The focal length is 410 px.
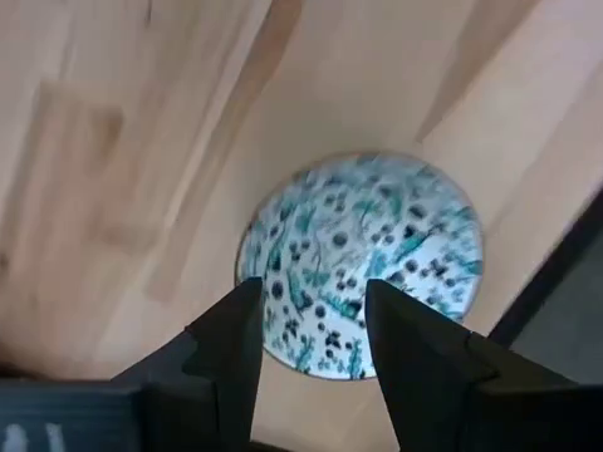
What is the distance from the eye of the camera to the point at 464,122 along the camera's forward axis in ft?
0.813

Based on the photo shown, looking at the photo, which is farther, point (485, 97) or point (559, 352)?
point (559, 352)

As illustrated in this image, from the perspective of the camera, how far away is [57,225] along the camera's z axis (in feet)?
0.752

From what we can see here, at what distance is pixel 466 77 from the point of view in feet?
0.783

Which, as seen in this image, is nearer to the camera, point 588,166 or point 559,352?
point 588,166

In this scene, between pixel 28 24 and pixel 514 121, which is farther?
pixel 514 121

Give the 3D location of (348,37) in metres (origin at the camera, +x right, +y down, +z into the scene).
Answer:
(0.025, -0.102, 0.221)

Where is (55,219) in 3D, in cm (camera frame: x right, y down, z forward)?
(-14.2, -0.4, 22.8)

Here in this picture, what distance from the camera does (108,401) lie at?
33 millimetres

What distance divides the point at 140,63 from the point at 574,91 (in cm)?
25.4

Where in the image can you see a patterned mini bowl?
[363,265]

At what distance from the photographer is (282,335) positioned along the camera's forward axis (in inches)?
8.93

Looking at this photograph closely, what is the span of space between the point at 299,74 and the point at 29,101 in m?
0.143

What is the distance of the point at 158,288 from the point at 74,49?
0.464ft

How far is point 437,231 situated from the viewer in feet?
0.714

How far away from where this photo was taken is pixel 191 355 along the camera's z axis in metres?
0.063

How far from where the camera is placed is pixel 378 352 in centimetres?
9.6

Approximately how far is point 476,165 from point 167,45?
0.194 meters
